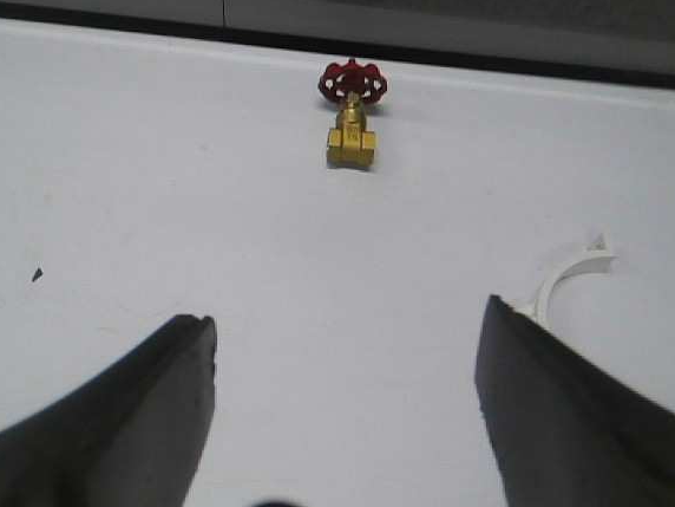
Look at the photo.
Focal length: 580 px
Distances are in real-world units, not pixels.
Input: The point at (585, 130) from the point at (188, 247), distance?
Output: 330 mm
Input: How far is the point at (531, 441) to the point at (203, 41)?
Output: 455 mm
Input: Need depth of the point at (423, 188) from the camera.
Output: 420 mm
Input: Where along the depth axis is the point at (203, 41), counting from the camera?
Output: 475 mm
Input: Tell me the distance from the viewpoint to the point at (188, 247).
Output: 373 mm
